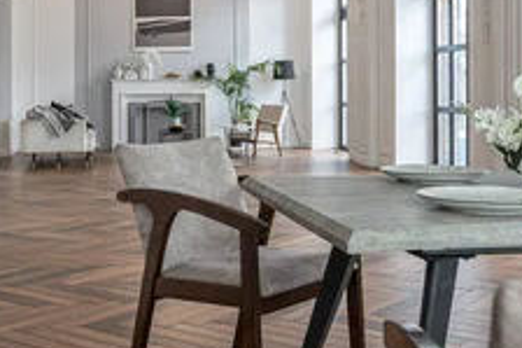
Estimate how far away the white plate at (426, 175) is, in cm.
229.5
